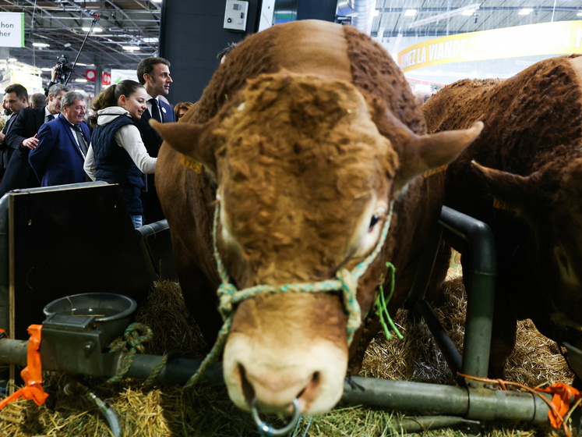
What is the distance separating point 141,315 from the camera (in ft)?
9.77

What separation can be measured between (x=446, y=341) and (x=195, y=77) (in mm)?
5253

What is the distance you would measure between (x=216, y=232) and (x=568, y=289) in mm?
1549

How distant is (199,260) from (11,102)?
5141 mm

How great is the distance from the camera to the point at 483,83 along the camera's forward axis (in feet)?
11.8

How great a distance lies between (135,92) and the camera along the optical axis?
3462 mm

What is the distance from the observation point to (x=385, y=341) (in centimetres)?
310

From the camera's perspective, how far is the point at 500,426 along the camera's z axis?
1.86 metres

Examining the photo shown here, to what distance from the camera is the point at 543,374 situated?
2969mm

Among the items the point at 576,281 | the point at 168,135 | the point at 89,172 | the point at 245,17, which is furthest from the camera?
the point at 245,17

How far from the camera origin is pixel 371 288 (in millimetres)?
1556

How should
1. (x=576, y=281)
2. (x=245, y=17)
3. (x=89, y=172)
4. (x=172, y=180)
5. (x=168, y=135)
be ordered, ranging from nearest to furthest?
1. (x=168, y=135)
2. (x=576, y=281)
3. (x=172, y=180)
4. (x=89, y=172)
5. (x=245, y=17)

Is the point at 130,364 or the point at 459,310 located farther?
the point at 459,310

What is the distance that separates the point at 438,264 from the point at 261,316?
3.20 metres

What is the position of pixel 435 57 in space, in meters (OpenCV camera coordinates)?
(3.57, -3.98, 11.00)

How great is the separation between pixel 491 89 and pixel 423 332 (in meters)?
1.77

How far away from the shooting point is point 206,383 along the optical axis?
1944mm

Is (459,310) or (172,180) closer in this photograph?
(172,180)

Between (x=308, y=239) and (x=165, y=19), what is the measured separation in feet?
19.6

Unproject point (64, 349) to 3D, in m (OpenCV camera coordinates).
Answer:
(-0.91, 0.53, 1.78)

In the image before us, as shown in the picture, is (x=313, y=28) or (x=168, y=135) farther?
(x=313, y=28)

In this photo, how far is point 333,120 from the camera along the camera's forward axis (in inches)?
51.3

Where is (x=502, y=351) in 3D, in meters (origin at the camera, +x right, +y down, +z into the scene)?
(1.23, 0.77, 2.59)
